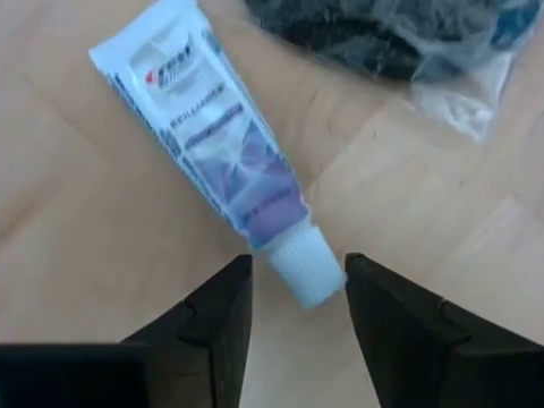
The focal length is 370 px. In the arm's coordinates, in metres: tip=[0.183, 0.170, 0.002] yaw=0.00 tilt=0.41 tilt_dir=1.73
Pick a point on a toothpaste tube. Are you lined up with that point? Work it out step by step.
Toothpaste tube: pixel (163, 62)
Spot straight below the gripper: (299, 267)
Gap right in the image ≈ -0.035 m
Gap up in the image ≈ 0.055 m
Image right, in the arm's axes = (cos(yaw), sin(yaw)) = (cos(0.00), sin(0.00)) = (1.000, 0.000)
Image up, in the arm's axes = (-sin(yaw), cos(yaw)) = (0.000, 1.000)
Move = gap right * image right + gap up * image up = -0.035 * (1.000, 0.000) + 0.055 * (0.000, 1.000) = (-0.035, 0.055) m
New position = tip + move = (0.183, 0.170) + (-0.035, 0.055) = (0.148, 0.225) m
Length of the move = sqrt((-0.035)^2 + 0.055^2) = 0.065 m
Lined up (within 0.02 m)? 0.065 >= 0.02, so no
